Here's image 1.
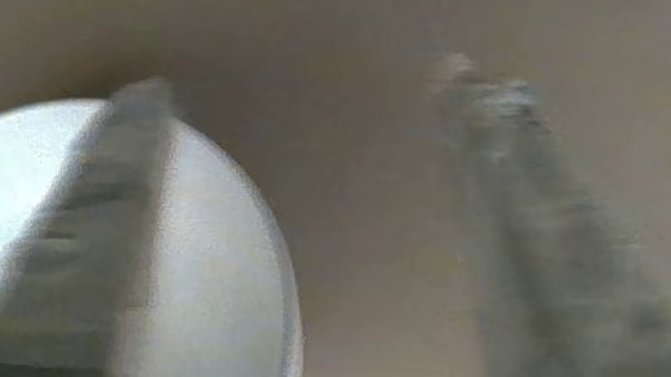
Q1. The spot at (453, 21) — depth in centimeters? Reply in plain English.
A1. It's about 27.5cm away.

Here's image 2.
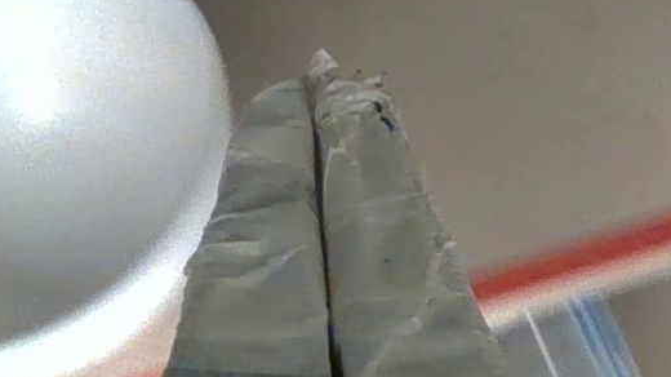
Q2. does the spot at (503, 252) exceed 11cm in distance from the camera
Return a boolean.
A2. True

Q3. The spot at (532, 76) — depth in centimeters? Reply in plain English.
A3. It's about 25.7cm away.

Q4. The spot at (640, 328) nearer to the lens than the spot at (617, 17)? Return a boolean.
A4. False

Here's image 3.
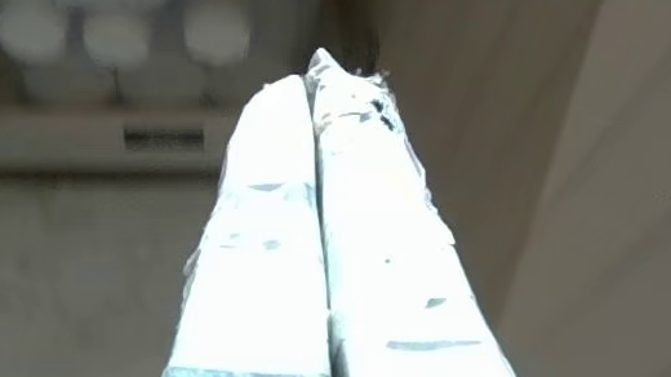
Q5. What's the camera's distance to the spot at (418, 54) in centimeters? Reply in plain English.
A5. Its depth is about 55.9cm.

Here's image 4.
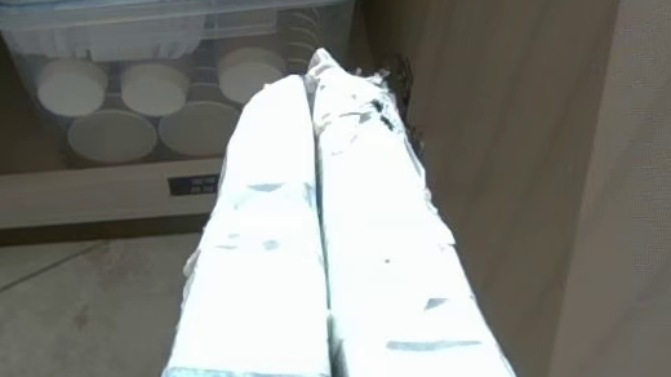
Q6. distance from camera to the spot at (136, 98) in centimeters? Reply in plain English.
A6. It's 69.3cm away.

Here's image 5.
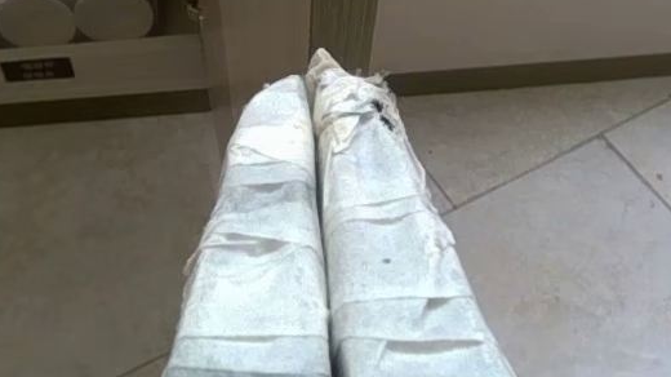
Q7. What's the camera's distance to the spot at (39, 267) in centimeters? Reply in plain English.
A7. Estimated at 79.3cm.

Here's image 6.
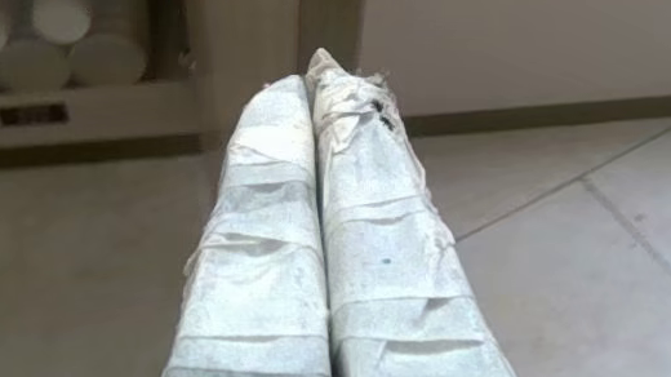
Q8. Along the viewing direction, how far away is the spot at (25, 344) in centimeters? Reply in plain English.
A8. I'd say 78.7cm.

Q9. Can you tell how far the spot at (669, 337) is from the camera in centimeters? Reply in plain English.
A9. Depth: 84.2cm.

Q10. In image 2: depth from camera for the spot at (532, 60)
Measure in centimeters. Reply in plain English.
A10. Estimated at 26.0cm.

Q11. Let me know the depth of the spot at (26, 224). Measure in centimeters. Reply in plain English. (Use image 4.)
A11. I'd estimate 76.3cm.

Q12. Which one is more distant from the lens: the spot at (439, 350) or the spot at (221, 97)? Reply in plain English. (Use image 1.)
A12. The spot at (221, 97) is the farther one.

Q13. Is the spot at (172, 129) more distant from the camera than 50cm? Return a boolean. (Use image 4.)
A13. True

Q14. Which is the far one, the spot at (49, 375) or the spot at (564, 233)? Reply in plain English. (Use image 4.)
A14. The spot at (49, 375) is further away.

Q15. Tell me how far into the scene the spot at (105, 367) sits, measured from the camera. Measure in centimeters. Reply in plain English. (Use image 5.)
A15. It's about 74.4cm away.

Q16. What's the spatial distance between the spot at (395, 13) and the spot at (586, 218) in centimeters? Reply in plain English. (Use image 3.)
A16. Looks like 27.5cm.

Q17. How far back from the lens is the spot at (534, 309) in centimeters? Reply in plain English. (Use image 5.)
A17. Depth: 80.5cm.

